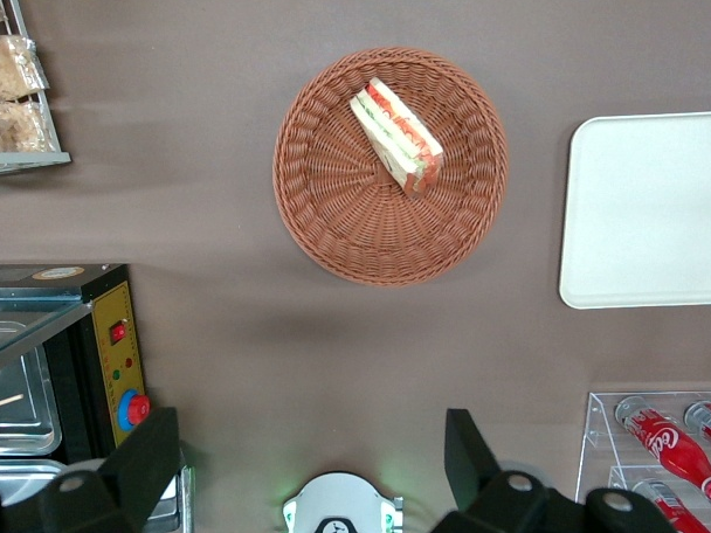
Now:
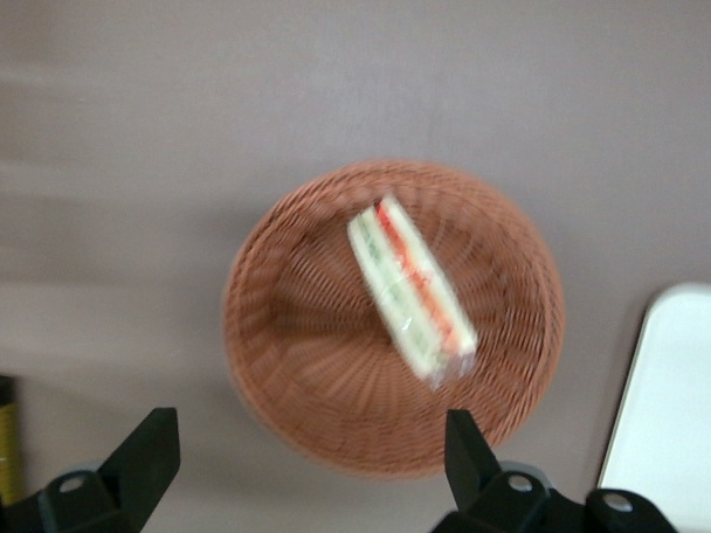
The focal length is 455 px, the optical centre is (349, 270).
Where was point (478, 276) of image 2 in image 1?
[447, 128]
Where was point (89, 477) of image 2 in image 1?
on the gripper
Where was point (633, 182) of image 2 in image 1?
[545, 45]
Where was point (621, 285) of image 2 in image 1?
[550, 123]
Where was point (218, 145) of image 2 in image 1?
[251, 65]
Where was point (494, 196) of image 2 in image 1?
[444, 61]
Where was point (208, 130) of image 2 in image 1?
[243, 55]
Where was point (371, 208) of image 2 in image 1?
[363, 89]
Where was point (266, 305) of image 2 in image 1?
[300, 174]
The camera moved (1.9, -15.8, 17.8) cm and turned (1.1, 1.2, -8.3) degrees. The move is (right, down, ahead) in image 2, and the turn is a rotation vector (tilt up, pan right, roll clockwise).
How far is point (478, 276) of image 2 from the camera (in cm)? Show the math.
Match in image 1: (447, 128)
Lens distortion: small
Corrected for the turn = (447, 128) rotated by (-1.1, -1.2, 8.3) degrees = (455, 153)
Shift in y = 153 − 276 = -123 px
Pixels from centre = 153 − 270 = -117 px
Depth = (focal length × move down − pixels from centre × move ahead) ÷ shift = (455 × (-15.8) − (-117) × 17.8) ÷ (-123) = (-7189 − (-2082.6)) ÷ (-123) = -5106.4 ÷ (-123) = 41.5 cm
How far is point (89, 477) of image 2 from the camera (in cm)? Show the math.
Match in image 1: it moves with the camera, so can't triangulate
Depth ≈ 10.8 cm
